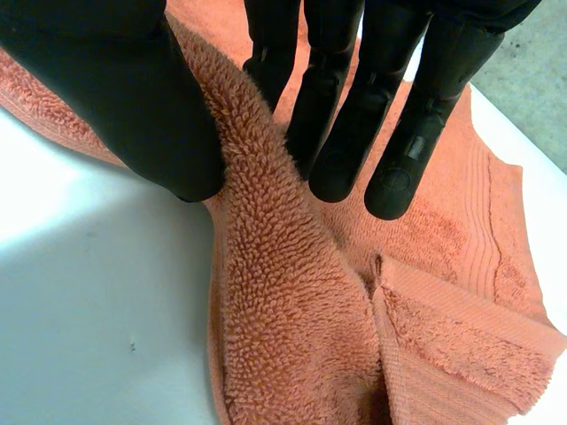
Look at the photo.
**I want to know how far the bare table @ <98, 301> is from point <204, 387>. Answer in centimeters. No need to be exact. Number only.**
5

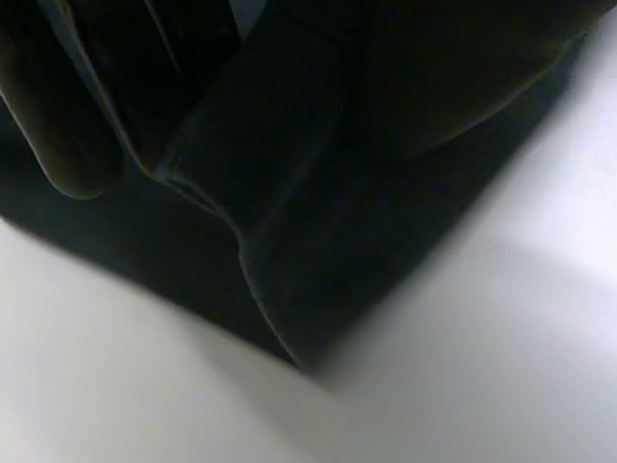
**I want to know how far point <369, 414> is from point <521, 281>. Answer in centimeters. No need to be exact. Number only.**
6

